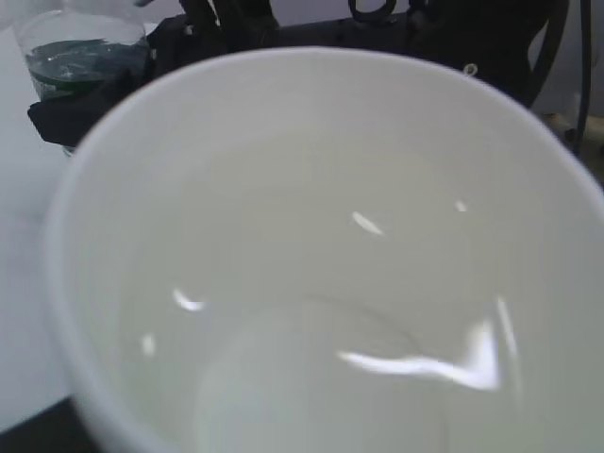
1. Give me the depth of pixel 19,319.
25.1 centimeters.
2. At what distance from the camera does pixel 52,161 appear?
35.5 centimeters.
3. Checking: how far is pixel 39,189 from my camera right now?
33.1 centimeters.
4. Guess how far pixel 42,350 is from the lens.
23.9 centimeters.
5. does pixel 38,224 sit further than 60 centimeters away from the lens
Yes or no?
No.
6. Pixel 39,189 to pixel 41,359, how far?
14.3 centimeters.
